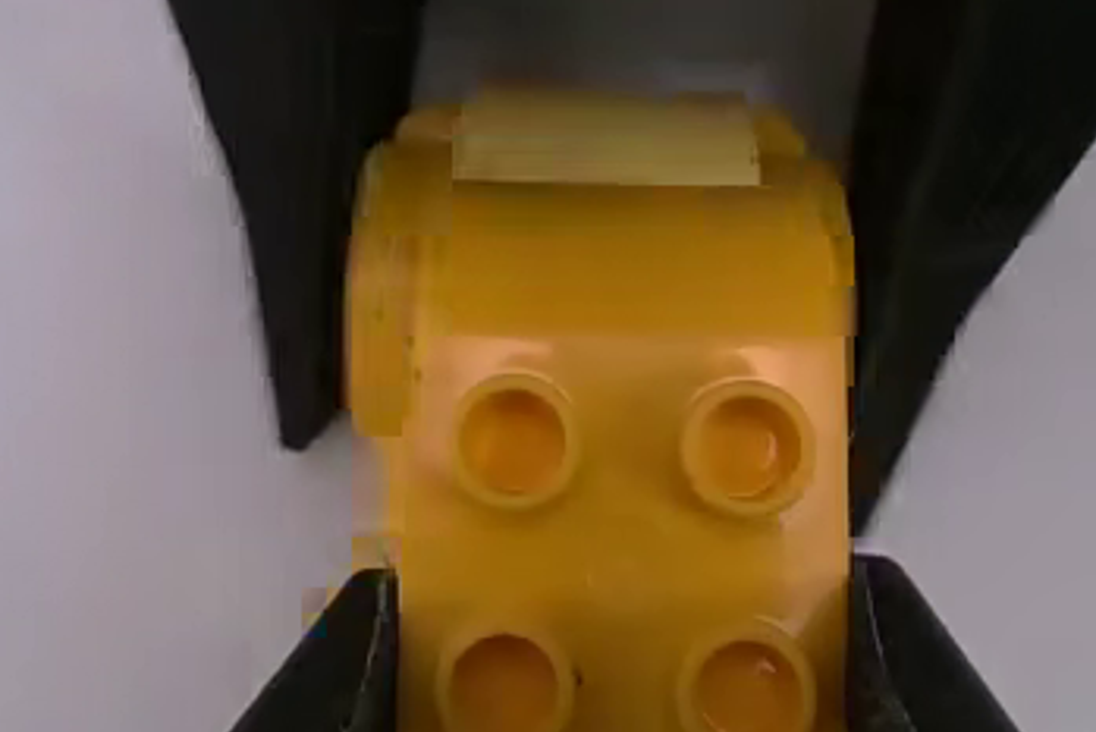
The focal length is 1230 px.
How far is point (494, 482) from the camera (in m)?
0.084
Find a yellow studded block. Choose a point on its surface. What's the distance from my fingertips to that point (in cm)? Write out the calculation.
Where the fingertips would meet: at (586, 642), depth ≈ 9.5 cm
Yellow studded block: at (604, 303), depth ≈ 8.8 cm
Ahead = object depth - fingertip depth = 8.8 - 9.5 = -0.7 cm
Right of the fingertips ≈ 0.1 cm
Down from the fingertips ≈ -2.7 cm
Distance = √(ahead² + right² + down²) = √((-0.7)² + 0.1² + (-2.7)²) = 2.8 cm
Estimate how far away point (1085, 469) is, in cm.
15.6
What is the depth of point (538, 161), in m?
0.105
